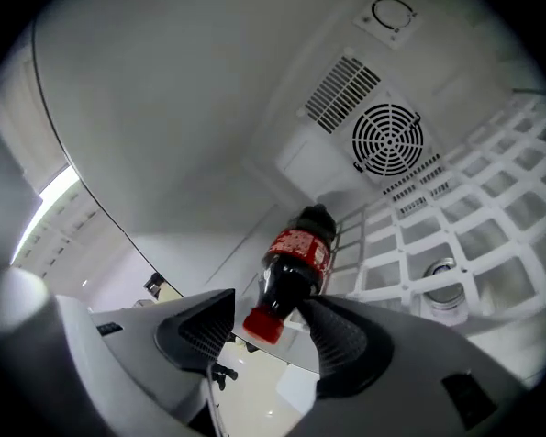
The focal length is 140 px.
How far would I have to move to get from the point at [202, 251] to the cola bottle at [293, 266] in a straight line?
My estimate is 10.9 cm.
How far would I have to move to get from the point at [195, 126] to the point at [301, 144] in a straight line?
My estimate is 13.7 cm.
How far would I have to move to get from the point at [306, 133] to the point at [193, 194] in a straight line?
My estimate is 17.1 cm.
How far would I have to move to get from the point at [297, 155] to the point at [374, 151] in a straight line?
My estimate is 10.4 cm.
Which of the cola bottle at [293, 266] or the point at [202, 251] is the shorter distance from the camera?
The closer one is the cola bottle at [293, 266].
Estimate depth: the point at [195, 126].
I'd say 10.0 cm.
